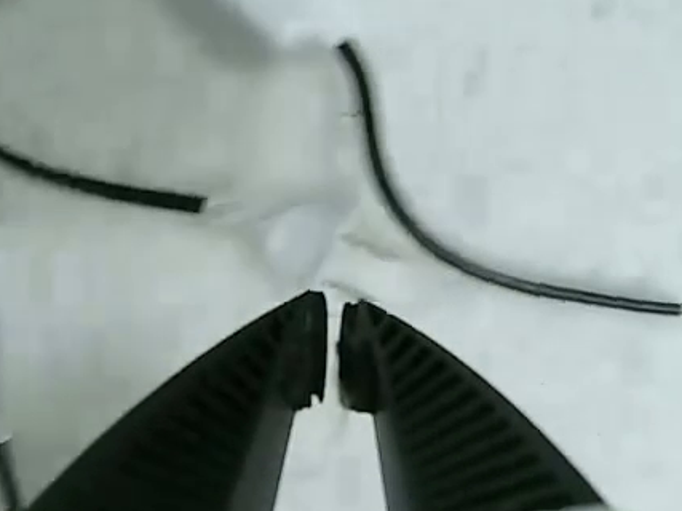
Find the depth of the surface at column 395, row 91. around 18.8 centimetres
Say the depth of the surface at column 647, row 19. around 18.1 centimetres
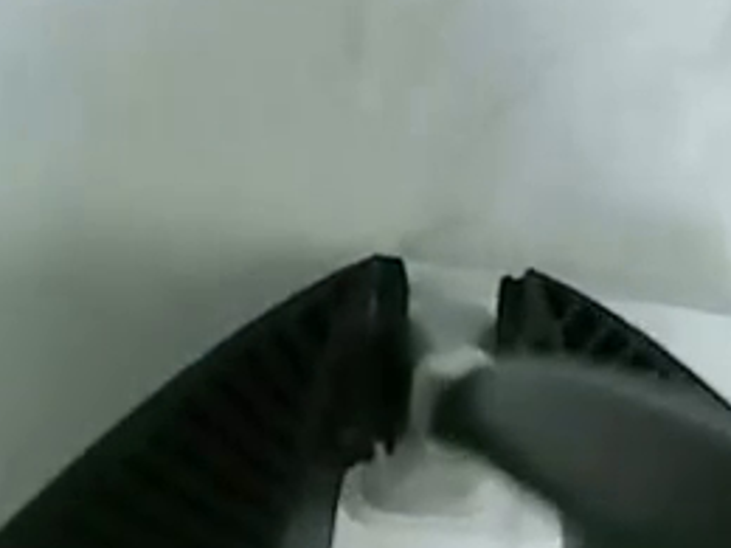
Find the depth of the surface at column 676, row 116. around 16.0 centimetres
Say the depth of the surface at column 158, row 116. around 16.0 centimetres
